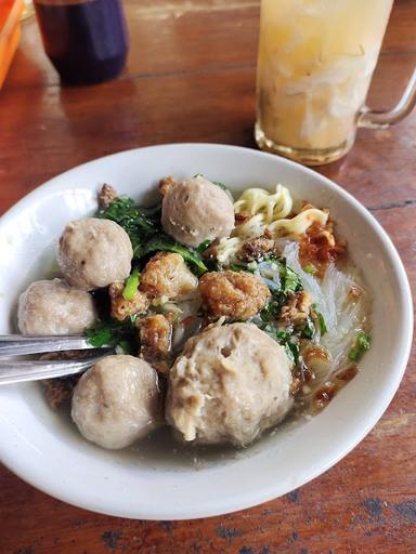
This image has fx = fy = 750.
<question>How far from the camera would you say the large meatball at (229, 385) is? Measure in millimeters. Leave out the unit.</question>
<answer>315</answer>
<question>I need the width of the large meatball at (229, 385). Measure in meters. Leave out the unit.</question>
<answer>0.057</answer>
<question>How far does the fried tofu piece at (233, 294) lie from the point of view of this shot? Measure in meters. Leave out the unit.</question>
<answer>0.361</answer>
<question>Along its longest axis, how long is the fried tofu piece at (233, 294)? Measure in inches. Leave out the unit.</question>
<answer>1.3</answer>
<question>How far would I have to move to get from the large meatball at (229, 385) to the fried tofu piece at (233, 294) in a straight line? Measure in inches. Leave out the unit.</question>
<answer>2.3</answer>
